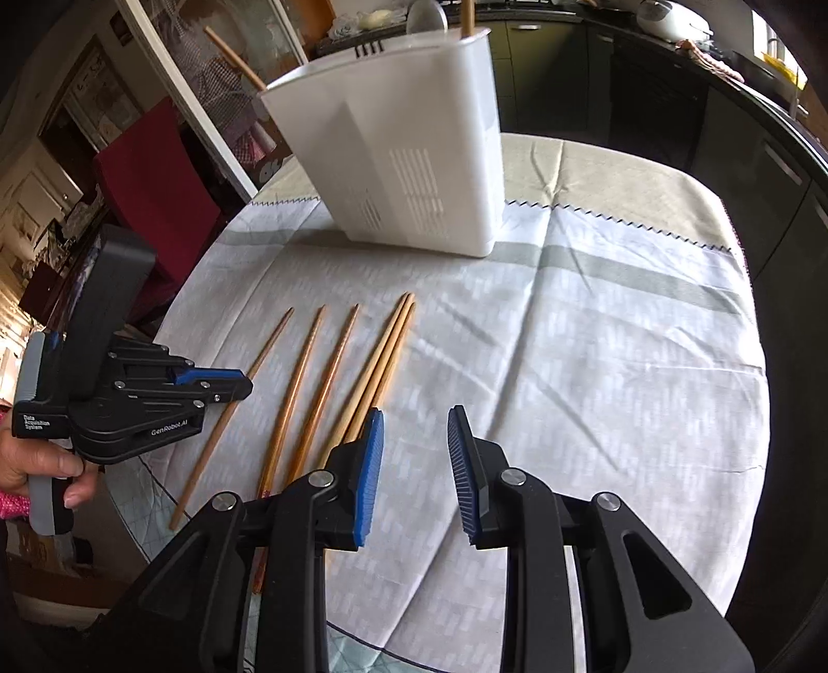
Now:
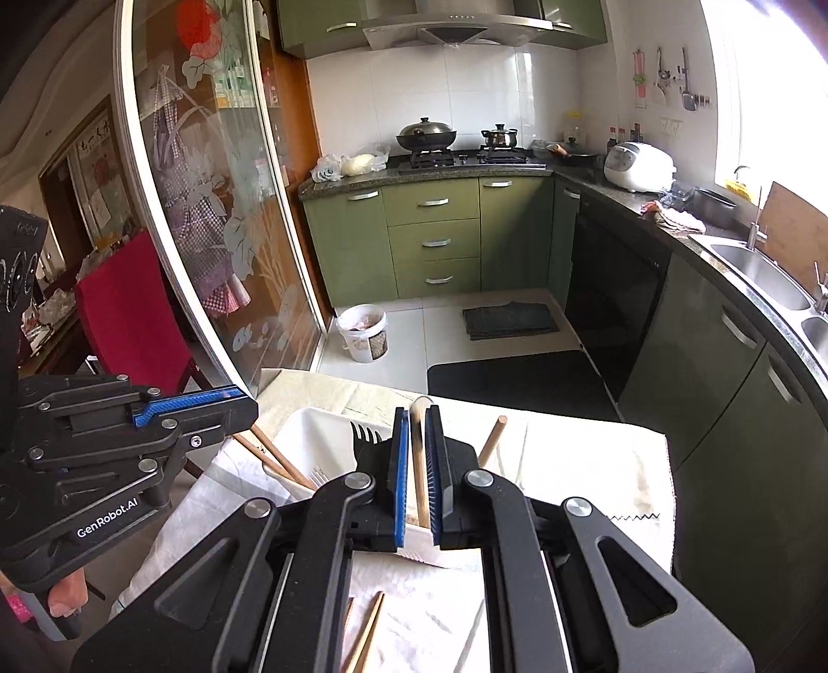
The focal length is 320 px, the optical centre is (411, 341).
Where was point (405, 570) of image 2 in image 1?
[428, 268]
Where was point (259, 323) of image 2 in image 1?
hidden
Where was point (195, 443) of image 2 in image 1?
on the gripper
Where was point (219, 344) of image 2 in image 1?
[248, 180]
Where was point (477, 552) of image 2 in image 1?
[518, 244]
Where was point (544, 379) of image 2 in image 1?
hidden
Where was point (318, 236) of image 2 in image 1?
hidden
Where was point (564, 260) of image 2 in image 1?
[603, 102]
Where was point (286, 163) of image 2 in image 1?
[300, 26]
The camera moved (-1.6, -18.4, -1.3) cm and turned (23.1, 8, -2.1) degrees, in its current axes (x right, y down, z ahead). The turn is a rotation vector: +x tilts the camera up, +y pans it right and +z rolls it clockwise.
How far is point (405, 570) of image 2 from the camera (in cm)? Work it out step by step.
In image 1: (428, 268)
Lens distortion: too large to triangulate
Estimated depth ≈ 25.7 cm
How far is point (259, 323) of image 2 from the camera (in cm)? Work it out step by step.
In image 1: hidden, so can't triangulate
Estimated depth ≈ 105.5 cm
